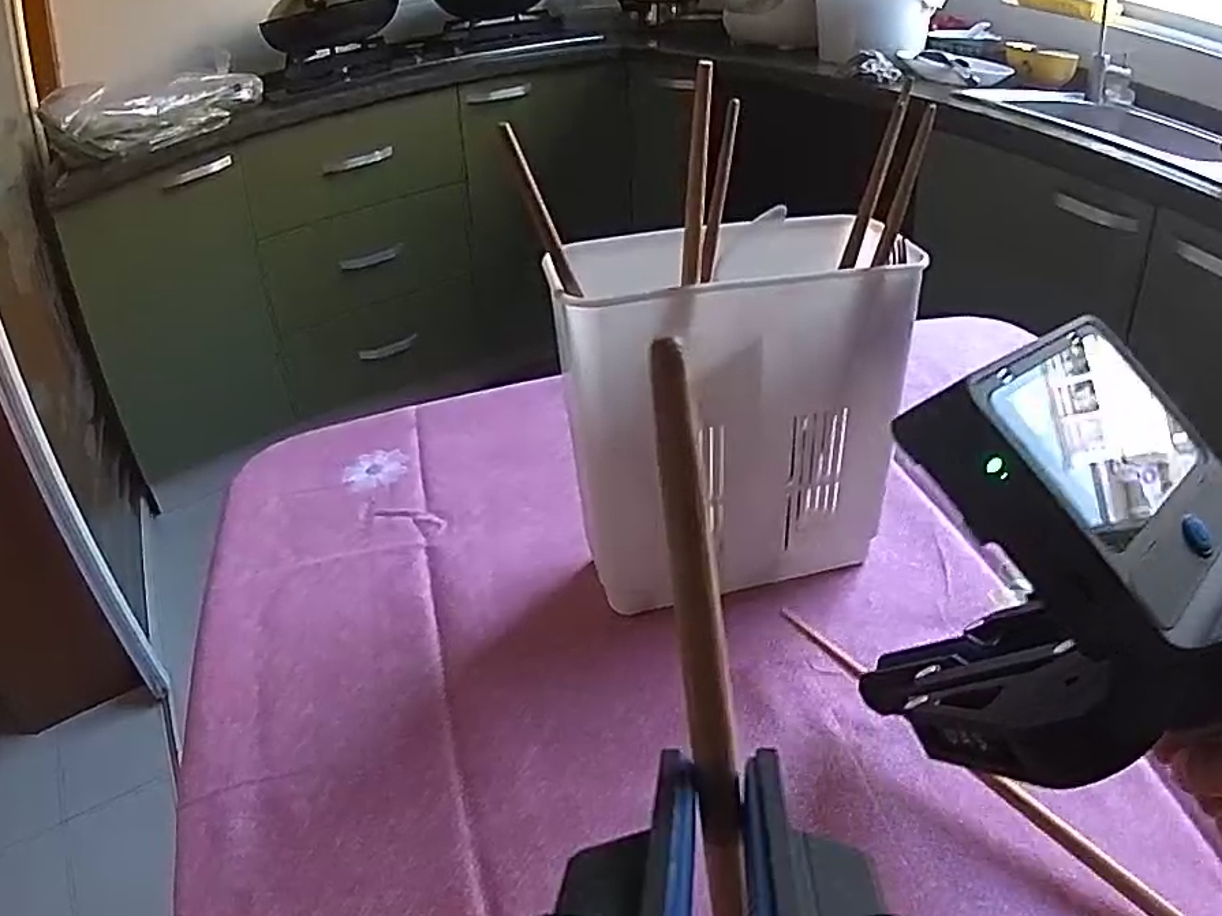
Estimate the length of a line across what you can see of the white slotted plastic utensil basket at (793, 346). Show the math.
Real size ≈ 16.2 cm
Edges: (729, 226), (786, 579)
Size in the image = √((786 − 729)² + (579 − 226)²) = 358 px
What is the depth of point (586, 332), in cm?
28.2
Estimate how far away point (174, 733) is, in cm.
117.9
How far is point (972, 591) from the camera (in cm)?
39.4
